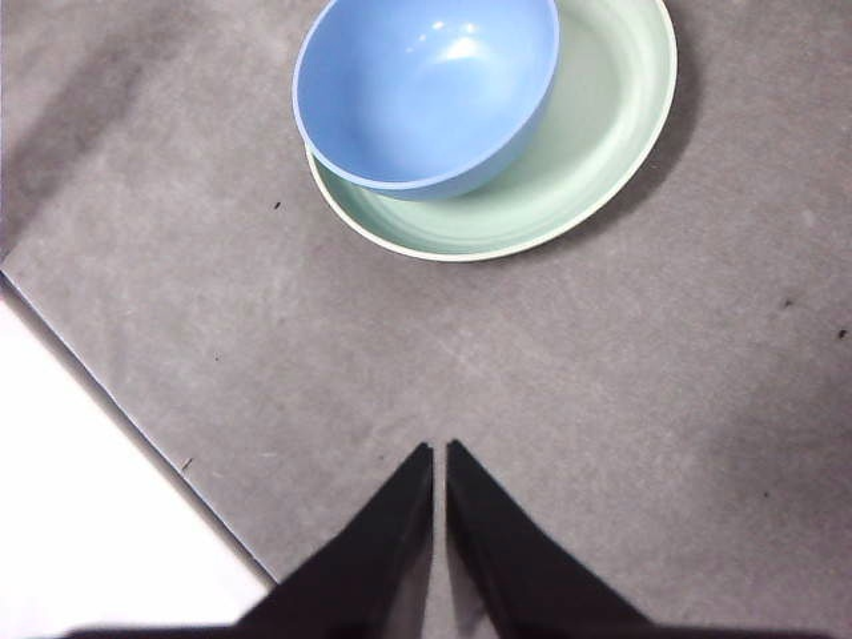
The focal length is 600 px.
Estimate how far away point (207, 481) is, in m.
0.331
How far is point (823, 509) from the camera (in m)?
0.246
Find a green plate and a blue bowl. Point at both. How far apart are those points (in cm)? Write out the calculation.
Green plate: at (614, 89), depth ~ 32.2 cm
Blue bowl: at (421, 93), depth ~ 35.1 cm
Difference in the image plane ~ 10.4 cm
Depth difference = 35.1 - 32.2 = 2.9 cm
Distance = sqrt(difference in the image plane**2 + depth difference**2) = sqrt(10.4**2 + 2.9**2) = 10.8 cm
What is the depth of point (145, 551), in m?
0.330
